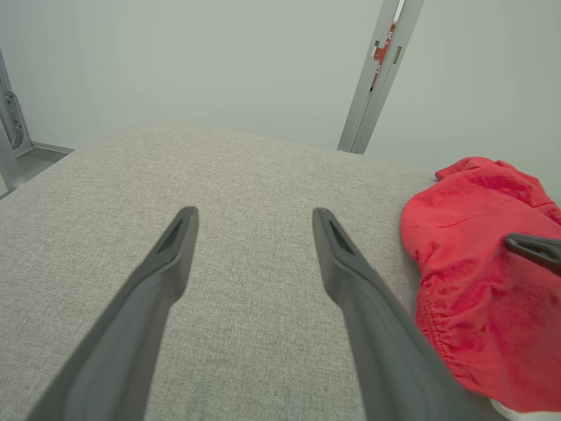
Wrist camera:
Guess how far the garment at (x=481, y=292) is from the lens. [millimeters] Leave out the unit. 201
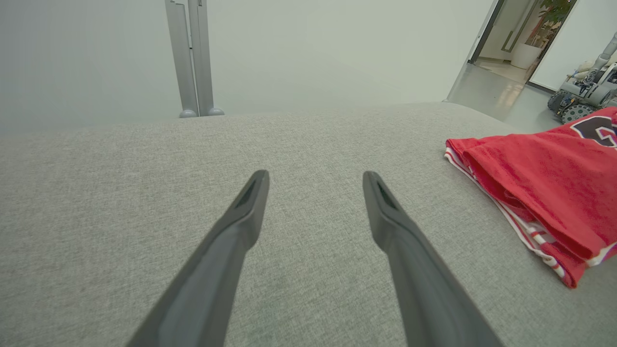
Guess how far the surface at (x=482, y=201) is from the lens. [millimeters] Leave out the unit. 242
